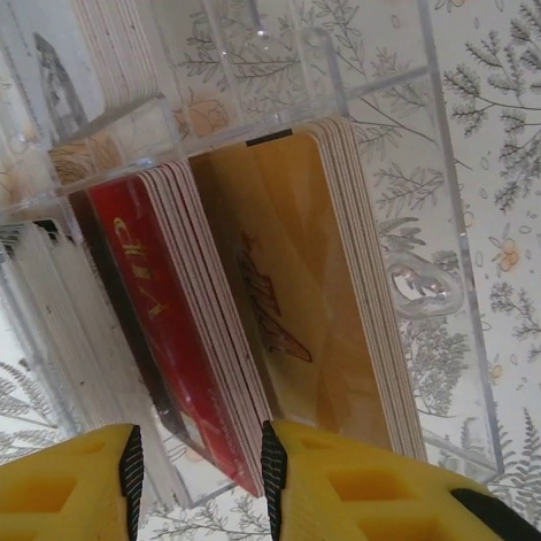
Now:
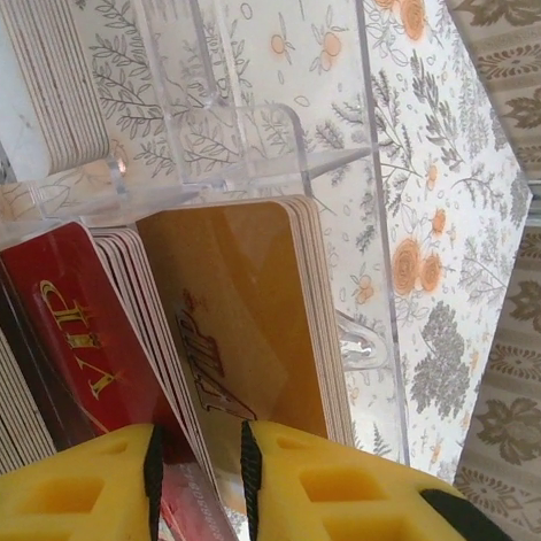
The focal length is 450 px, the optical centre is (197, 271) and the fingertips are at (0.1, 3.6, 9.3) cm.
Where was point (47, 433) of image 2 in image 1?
[128, 344]
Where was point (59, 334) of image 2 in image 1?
[127, 264]
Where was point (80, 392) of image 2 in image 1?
[141, 314]
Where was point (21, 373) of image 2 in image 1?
[104, 292]
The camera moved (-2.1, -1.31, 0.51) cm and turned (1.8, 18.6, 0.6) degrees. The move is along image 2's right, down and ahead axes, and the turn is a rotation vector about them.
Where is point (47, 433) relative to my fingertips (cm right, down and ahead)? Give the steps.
In image 1: (128, 344)
Lens distortion: small
With the camera's turn undone = (128, 344) rotated by (-1.8, -18.6, -0.6) degrees = (-35, 369)
Shift in x = -35 - 47 = -82 px
Pixels from centre = -35 - 197 = -232 px
Depth = (focal length * move right - pixels from centre * move ahead) / shift = (450 * (-2.1) - (-232) * 0.51) / (-82) = (-945 - (-118.32)) / (-82) = -826.68 / (-82) = 10.1 cm
Right of the camera = (x - centre x) * depth / focal length = (47 - 197) * 10.1 / 450 = -3.4 cm
Down from the camera = (y - centre y) * depth / focal length = (433 - 271) * 10.1 / 450 = 3.6 cm
Offset = (right, down, depth) - fingertips = (-3.4, 3.6, 10.1) - (0.1, 3.6, 9.3) = (-3.5, 0.0, 0.8) cm
Between the fingers? maybe
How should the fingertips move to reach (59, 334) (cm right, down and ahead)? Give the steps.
In image 1: (127, 264)
Lens distortion: small
With the camera's turn undone = (127, 264) rotated by (-1.8, -18.6, -0.6) degrees = (-37, 280)
Shift in x = -37 - 59 = -96 px
Pixels from centre = -37 - 197 = -234 px
Depth = (focal length * move right - pixels from centre * move ahead) / shift = (450 * (-2.1) - (-234) * 0.51) / (-96) = (-945 - (-119.34)) / (-96) = -825.66 / (-96) = 8.6 cm
Right of the camera = (x - centre x) * depth / focal length = (59 - 197) * 8.6 / 450 = -2.6 cm
Down from the camera = (y - centre y) * depth / focal length = (334 - 271) * 8.6 / 450 = 1.2 cm
Offset = (right, down, depth) - fingertips = (-2.6, 1.2, 8.6) - (0.1, 3.6, 9.3) = (-2.7, -2.4, -0.7) cm
Between the fingers? no
